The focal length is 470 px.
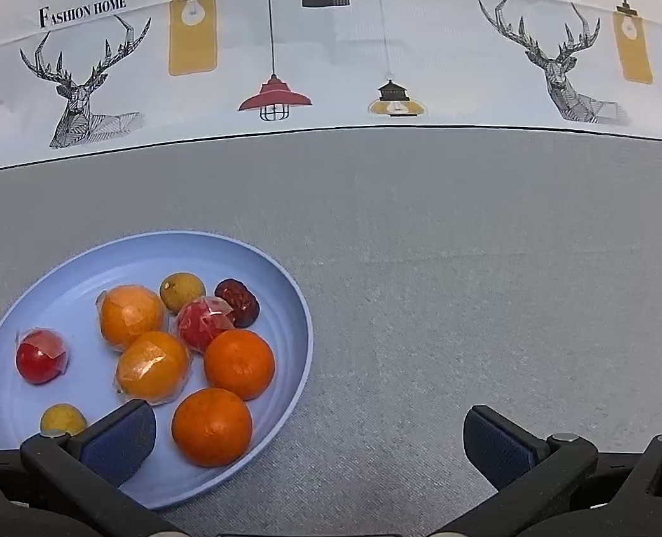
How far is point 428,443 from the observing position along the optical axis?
22.4cm

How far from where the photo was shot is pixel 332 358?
0.873 feet

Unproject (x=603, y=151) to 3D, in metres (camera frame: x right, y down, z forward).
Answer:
(0.308, -0.134, 0.464)

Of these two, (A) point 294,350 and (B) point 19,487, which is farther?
(A) point 294,350

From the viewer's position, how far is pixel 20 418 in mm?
221

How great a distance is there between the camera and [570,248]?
0.338m

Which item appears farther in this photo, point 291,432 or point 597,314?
point 597,314

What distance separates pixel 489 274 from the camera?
31.7cm

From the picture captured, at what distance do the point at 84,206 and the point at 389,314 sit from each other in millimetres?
292

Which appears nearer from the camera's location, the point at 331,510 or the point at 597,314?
the point at 331,510

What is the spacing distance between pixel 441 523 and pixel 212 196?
310 mm

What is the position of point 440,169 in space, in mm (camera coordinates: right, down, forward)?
(99, -90, 421)

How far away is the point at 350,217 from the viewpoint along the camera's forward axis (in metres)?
0.368

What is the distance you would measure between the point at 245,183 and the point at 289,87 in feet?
0.600

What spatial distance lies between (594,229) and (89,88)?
1.927 feet

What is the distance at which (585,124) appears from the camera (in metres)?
0.510

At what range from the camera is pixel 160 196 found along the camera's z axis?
1.307 feet

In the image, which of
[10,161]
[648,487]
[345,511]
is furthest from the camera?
[10,161]

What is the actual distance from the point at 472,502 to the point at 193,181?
344 millimetres

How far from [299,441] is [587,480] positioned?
0.169 metres

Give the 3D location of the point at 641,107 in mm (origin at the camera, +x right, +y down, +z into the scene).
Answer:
(443, -233, 546)

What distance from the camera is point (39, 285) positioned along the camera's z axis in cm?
27.6

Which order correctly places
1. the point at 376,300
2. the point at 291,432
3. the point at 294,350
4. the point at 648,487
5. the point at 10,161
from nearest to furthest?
the point at 648,487
the point at 291,432
the point at 294,350
the point at 376,300
the point at 10,161
